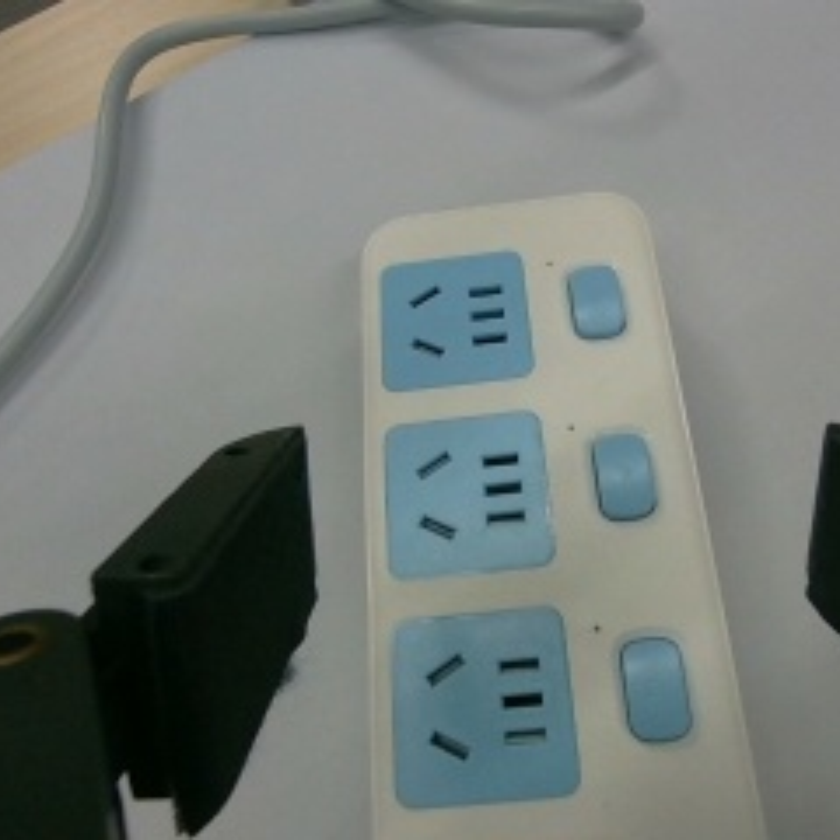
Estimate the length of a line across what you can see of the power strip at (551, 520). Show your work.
Real span ≈ 6.9 cm
Endpoints: (369, 525), (702, 517)
Span in the image = √((702 − 369)² + (525 − 517)²) = 333 px
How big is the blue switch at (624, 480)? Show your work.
Real span ≈ 1.8 cm
Endpoints: (618, 436), (631, 520)
Span in the image = √((631 − 618)² + (520 − 436)²) = 85 px
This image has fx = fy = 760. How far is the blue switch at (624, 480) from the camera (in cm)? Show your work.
Depth = focal length × real span ÷ span in the image = 760 × 1.8 ÷ 85 = 16.1 cm
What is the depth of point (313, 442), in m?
0.20
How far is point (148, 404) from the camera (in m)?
0.21
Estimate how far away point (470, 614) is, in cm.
15.1
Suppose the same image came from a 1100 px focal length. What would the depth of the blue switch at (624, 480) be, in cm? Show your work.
Depth = focal length × real span ÷ span in the image = 1100 × 1.8 ÷ 85 = 23.3 cm
